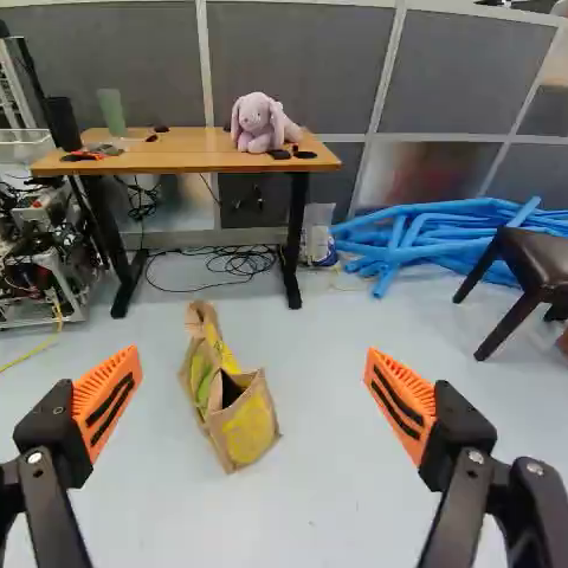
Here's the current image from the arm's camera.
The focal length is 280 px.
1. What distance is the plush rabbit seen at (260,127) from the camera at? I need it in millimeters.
about 1019 mm
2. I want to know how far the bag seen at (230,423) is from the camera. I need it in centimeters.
about 75.5 cm
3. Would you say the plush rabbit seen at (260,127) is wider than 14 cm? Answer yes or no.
yes
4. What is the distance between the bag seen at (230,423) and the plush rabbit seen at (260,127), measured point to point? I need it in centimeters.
about 98.5 cm
